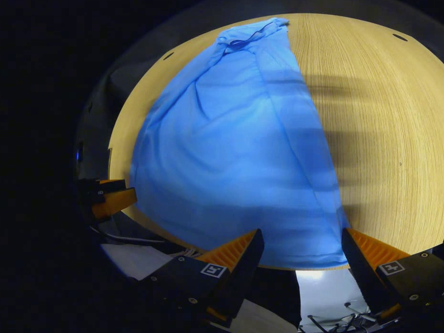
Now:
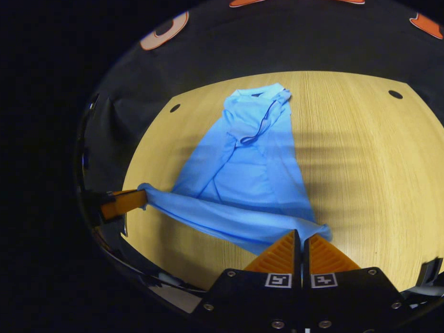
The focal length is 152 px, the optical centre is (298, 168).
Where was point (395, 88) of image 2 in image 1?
[399, 34]
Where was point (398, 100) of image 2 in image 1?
[403, 42]
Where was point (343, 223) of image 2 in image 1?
[351, 113]
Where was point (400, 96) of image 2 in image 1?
[405, 40]
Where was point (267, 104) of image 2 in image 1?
[263, 26]
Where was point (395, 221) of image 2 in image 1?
[415, 126]
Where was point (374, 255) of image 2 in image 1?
[397, 165]
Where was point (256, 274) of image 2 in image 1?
on the gripper
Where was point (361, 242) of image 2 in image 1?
[379, 141]
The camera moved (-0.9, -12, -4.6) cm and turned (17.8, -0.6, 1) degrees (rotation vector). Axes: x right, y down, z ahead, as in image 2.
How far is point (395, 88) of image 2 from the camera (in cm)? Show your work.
In image 1: (399, 34)
Lens distortion: too large to triangulate
Depth by eye ≈ 43.1 cm
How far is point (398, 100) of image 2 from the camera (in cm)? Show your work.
In image 1: (403, 42)
Lens distortion: too large to triangulate
Depth by eye ≈ 38.8 cm
